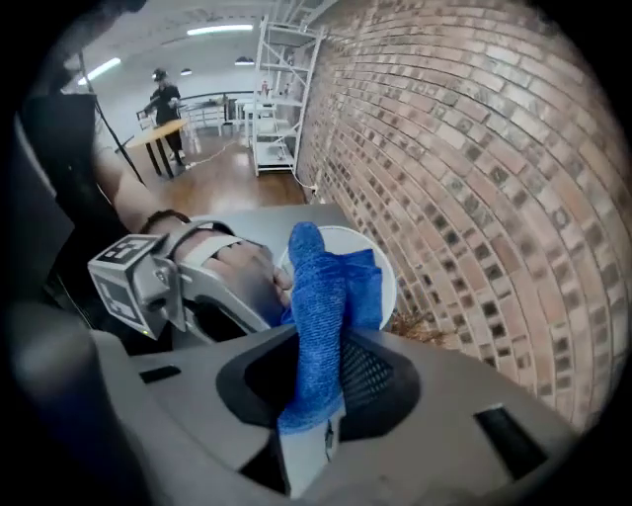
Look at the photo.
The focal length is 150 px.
Operator: Pixel (363, 137) vs pixel (273, 162): is the first one farther from the camera? (Y/N)
Robot: N.
Operator: Checking: how far is pixel (237, 290) from my camera right now? Tell me briefly.
Robot: The depth of pixel (237, 290) is 3.8 inches.
Operator: Estimate how far from the lens pixel (412, 305) is. Tell me briefly.
Robot: The distance between the lens and pixel (412, 305) is 22.9 inches.
Operator: Please report the distance between the lens and pixel (319, 368). Tell me briefly.
Robot: Pixel (319, 368) has a depth from the camera of 3.3 inches.
Operator: What's the range from the camera to pixel (374, 173)? Tell me briefly.
Robot: Seen from the camera, pixel (374, 173) lies at a depth of 27.8 inches.
